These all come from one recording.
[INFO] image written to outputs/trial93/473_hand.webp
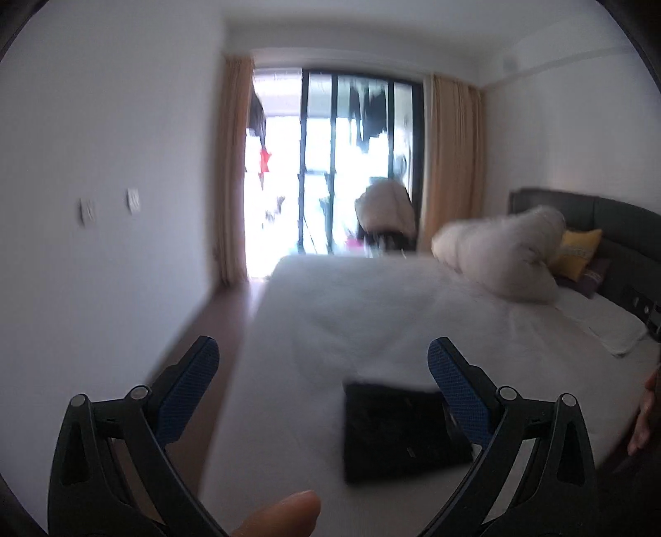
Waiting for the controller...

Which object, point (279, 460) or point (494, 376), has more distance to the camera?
Point (494, 376)
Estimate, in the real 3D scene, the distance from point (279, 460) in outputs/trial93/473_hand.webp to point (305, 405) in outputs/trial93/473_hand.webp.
~15.0 centimetres
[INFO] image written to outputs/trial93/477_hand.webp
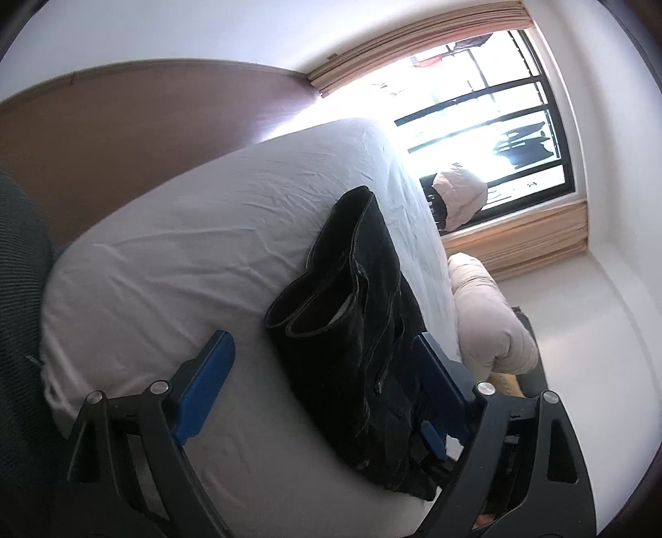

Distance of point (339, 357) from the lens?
~12.7 centimetres
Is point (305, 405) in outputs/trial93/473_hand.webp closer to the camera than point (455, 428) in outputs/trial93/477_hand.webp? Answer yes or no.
No
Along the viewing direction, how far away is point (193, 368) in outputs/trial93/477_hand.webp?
~8.5 centimetres
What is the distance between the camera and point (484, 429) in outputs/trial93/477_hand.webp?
~5.3 centimetres
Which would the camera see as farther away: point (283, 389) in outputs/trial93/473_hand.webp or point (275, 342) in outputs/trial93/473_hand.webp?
Point (275, 342) in outputs/trial93/473_hand.webp
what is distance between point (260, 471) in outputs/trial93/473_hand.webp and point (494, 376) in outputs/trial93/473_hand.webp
~59.7 centimetres
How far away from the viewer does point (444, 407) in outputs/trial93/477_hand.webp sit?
~8.2 centimetres
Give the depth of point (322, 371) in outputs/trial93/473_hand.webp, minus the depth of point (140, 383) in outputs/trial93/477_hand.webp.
51.6 centimetres
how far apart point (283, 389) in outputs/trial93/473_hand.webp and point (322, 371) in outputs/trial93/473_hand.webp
~11.2 centimetres
